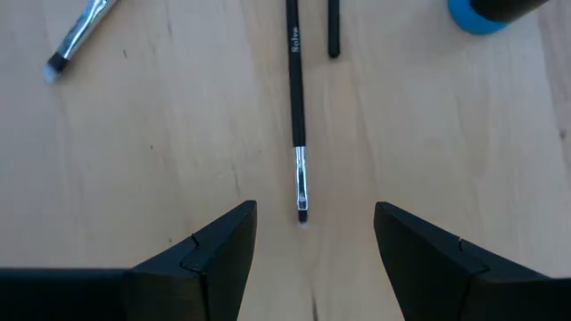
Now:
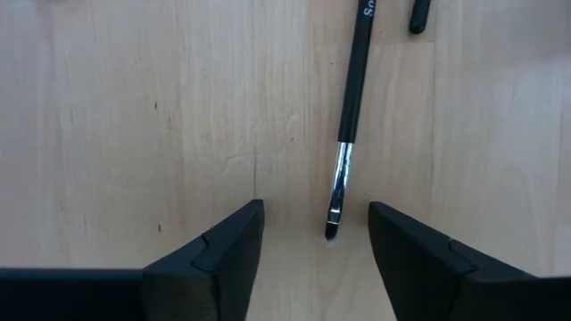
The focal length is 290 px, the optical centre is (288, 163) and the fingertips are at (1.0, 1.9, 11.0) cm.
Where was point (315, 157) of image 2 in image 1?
[279, 163]
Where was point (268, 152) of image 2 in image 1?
[243, 166]
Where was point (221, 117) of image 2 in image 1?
[203, 147]
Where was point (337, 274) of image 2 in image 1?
[315, 249]
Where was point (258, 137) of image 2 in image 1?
[234, 156]
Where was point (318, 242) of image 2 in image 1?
[295, 227]
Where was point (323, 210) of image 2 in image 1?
[294, 201]
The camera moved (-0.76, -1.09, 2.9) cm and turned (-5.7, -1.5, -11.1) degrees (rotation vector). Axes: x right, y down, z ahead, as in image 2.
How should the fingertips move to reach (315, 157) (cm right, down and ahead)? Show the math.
In image 1: (279, 163)
Lens distortion: small
Corrected for the turn = (279, 163) rotated by (5.7, 1.5, 11.1) degrees = (289, 133)
Shift in x = 289 − 315 = -26 px
Pixels from centre = 289 − 288 = 1 px
Depth = (focal length × move right − pixels from centre × move ahead) ÷ shift = (290 × (-0.76) − 1 × 2.9) ÷ (-26) = (-220.4 − 2.9) ÷ (-26) = -223.3 ÷ (-26) = 8.6 cm
Right of the camera = (x − centre x) × depth ÷ focal length = (315 − 288) × 8.6 ÷ 290 = 0.8 cm
Down from the camera = (y − centre y) × depth ÷ focal length = (157 − 163) × 8.6 ÷ 290 = -0.2 cm
Offset = (right, down, depth) − fingertips = (0.8, -0.2, 8.6) − (1.0, 1.9, 11.0) = (-0.2, -2.1, -2.4) cm
Between the fingers? no
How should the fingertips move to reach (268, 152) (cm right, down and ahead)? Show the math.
In image 1: (243, 166)
Lens distortion: small
Corrected for the turn = (243, 166) rotated by (5.7, 1.5, 11.1) degrees = (254, 129)
Shift in y = 129 − 152 = -23 px
Pixels from centre = 129 − 163 = -34 px
Depth = (focal length × move down − pixels from centre × move ahead) ÷ shift = (290 × (-1.09) − (-34) × 2.9) ÷ (-23) = (-316.1 − (-98.6)) ÷ (-23) = -217.5 ÷ (-23) = 9.5 cm
Right of the camera = (x − centre x) × depth ÷ focal length = (268 − 288) × 9.5 ÷ 290 = -0.7 cm
Down from the camera = (y − centre y) × depth ÷ focal length = (152 − 163) × 9.5 ÷ 290 = -0.4 cm
Offset = (right, down, depth) − fingertips = (-0.7, -0.4, 9.5) − (1.0, 1.9, 11.0) = (-1.7, -2.3, -1.5) cm
Between the fingers? no
